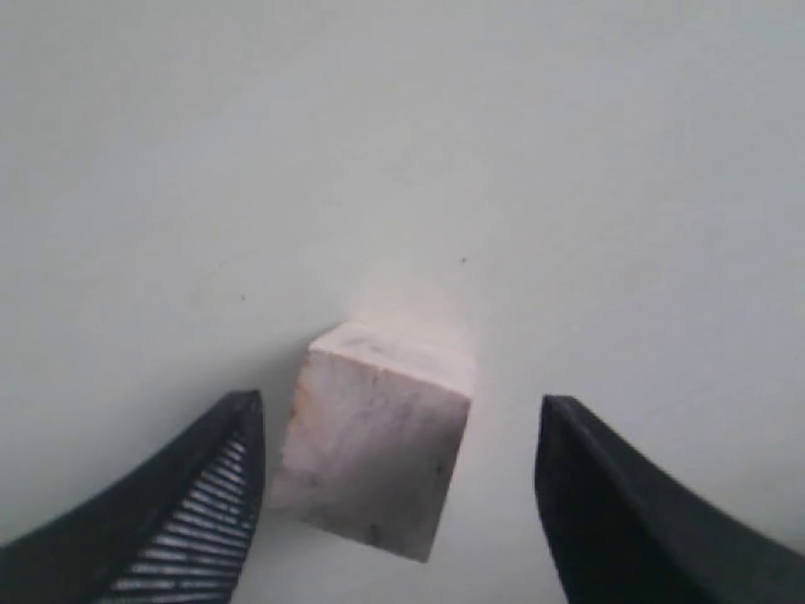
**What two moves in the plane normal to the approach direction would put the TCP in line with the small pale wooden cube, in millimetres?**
Just 6 mm to the left and 1 mm up.

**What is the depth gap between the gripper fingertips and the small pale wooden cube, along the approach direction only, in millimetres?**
11 mm more.

